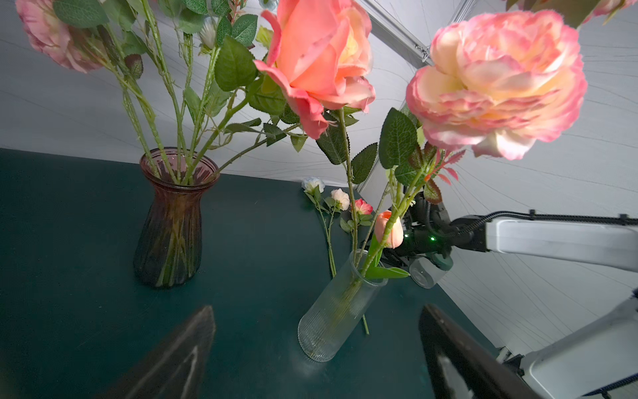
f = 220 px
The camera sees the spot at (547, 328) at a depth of 0.590 meters.
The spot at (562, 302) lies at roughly 0.572 meters from the camera.
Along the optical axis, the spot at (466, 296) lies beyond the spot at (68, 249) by 0.367 meters.
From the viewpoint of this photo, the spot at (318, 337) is 0.388 meters away.
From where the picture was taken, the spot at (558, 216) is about 0.381 meters away.
